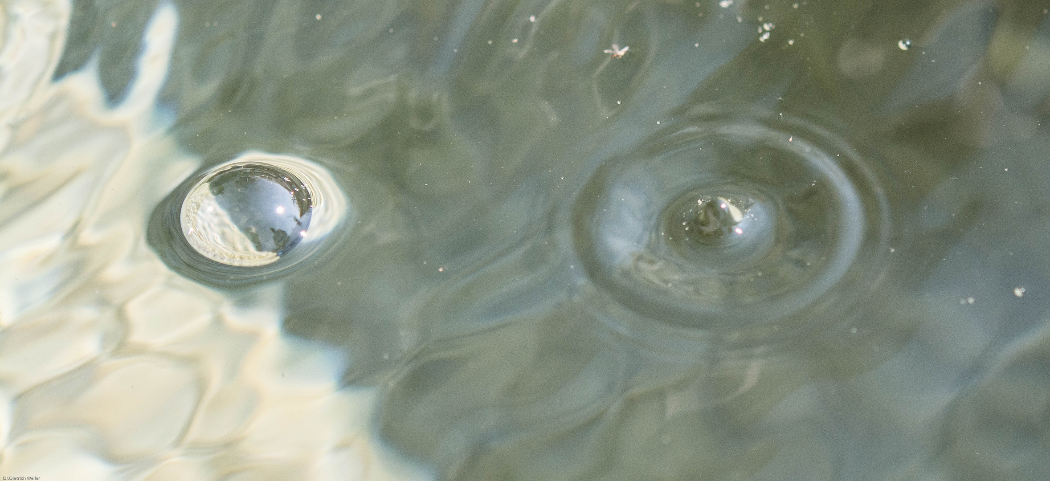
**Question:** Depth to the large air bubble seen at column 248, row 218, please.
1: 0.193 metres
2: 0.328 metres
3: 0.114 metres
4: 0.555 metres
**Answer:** 1: 0.193 metres

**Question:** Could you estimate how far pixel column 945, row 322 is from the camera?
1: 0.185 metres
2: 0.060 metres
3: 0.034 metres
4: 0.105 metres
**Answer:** 1: 0.185 metres

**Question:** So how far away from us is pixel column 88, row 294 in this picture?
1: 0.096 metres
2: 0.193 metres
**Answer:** 2: 0.193 metres

